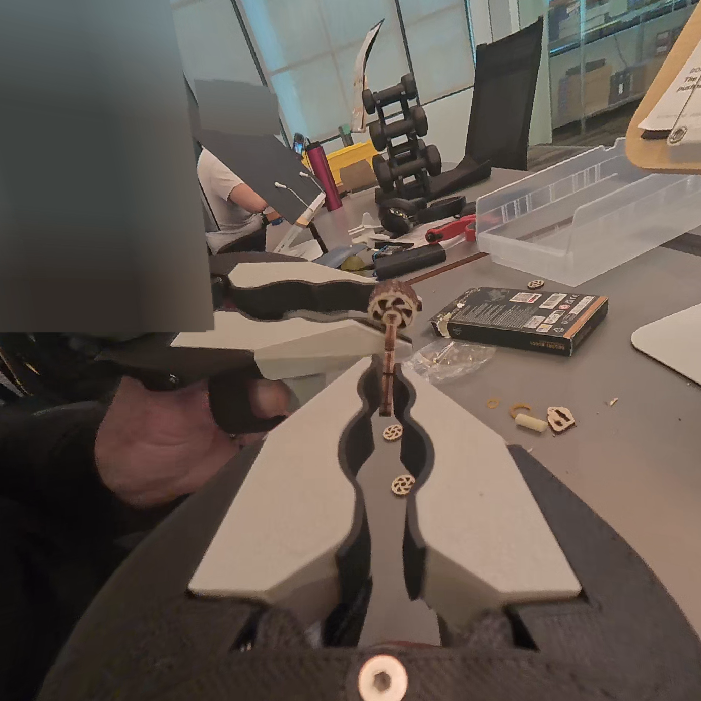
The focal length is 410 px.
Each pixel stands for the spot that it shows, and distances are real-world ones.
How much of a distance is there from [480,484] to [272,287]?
0.509ft

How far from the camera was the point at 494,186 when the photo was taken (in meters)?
1.106

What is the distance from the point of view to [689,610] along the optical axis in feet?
0.606

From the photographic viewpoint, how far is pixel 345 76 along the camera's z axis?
469.6cm

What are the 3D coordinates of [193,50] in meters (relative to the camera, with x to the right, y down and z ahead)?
(-1.460, -2.814, 4.488)

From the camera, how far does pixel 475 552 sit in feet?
0.210

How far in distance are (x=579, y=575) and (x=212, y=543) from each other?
2.44 inches

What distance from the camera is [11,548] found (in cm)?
22.8

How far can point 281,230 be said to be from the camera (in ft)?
5.370

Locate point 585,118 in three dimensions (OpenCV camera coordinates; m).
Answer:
(2.642, -2.521, 4.648)

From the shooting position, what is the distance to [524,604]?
5.5 centimetres

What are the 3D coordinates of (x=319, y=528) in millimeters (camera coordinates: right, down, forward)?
(-5, 33, 70)

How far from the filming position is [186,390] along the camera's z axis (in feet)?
0.682

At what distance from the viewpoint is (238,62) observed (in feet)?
14.939

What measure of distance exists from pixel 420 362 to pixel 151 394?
0.322m

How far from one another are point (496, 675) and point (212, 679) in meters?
0.035

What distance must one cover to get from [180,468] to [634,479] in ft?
0.992
